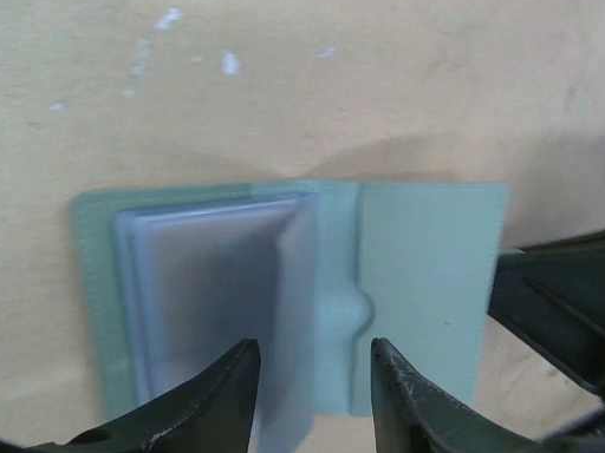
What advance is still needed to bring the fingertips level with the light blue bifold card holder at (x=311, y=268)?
About 4.5 cm
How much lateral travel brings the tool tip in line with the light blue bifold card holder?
Left by 0.3 cm
